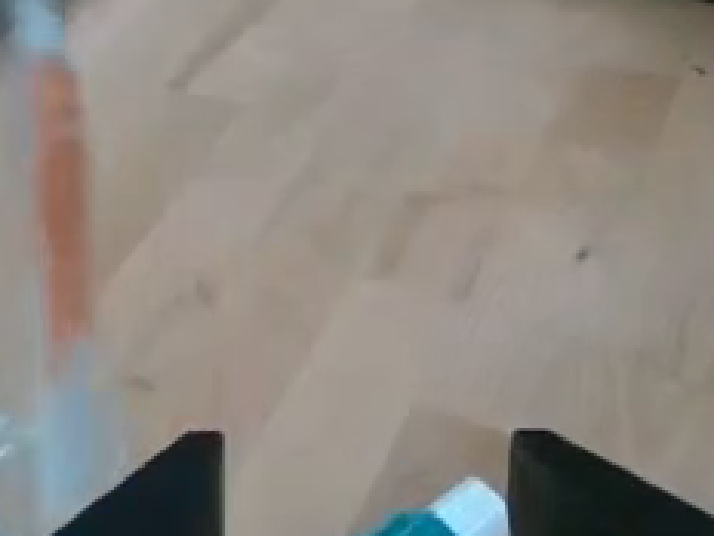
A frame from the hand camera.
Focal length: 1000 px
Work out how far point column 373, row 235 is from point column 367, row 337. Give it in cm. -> about 5.4 cm
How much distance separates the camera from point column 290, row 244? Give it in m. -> about 0.418 m
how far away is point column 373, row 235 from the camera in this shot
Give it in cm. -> about 41.9 cm
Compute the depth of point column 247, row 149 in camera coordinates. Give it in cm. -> about 46.0 cm
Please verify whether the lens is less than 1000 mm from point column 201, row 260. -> yes
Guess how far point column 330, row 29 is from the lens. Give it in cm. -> about 51.6 cm
